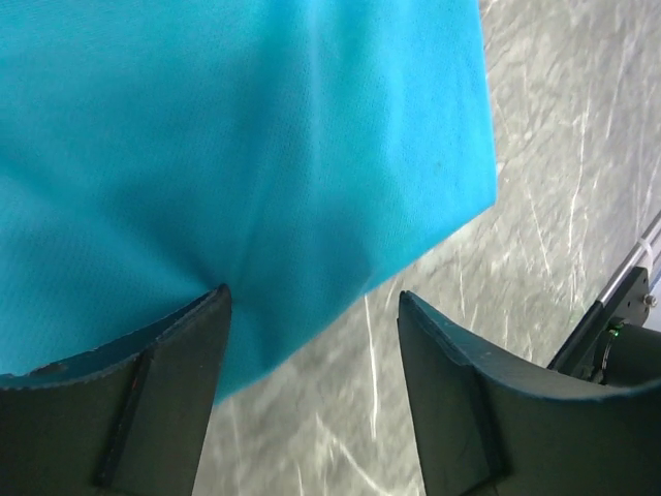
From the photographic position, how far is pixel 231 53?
130 millimetres

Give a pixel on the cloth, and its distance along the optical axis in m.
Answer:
[258,133], 0.140 m

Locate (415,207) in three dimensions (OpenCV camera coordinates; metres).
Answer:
(0.040, -0.020, 0.187)

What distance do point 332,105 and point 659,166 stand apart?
1.391 feet

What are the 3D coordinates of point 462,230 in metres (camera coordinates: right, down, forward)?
(0.080, -0.012, 0.243)

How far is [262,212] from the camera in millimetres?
147

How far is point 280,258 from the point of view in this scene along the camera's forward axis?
15.4 cm

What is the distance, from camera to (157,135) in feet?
0.411

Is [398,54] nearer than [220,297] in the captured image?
No

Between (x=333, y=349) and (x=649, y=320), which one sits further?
(x=649, y=320)

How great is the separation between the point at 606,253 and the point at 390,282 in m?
0.280

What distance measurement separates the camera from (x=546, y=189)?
0.294 m

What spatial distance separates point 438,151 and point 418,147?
0.047 ft

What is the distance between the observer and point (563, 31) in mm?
275

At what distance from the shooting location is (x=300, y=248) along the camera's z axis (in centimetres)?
15.6

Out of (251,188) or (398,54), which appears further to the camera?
(398,54)

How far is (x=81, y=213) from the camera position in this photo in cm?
11.7

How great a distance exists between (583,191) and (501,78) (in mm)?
146
